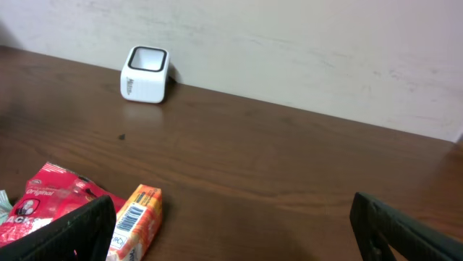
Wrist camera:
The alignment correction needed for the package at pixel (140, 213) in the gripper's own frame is 8.2 cm to the left and 8.8 cm down.
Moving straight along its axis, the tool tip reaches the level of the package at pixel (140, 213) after 9.0 cm.
